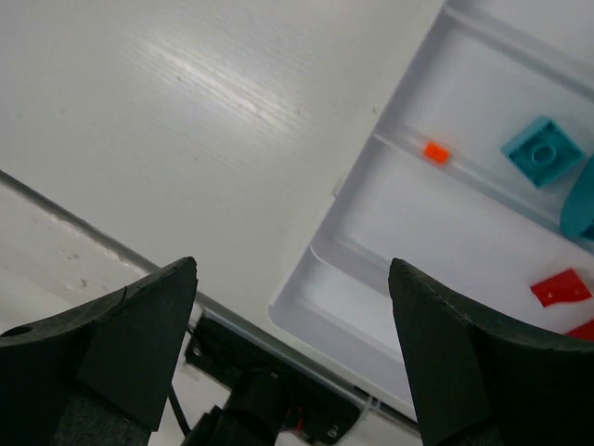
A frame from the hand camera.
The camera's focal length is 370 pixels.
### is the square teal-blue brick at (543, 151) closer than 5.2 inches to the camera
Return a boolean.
false

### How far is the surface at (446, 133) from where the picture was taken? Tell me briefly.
Along the camera's viewing axis, the surface at (446, 133) is 253 millimeters out.

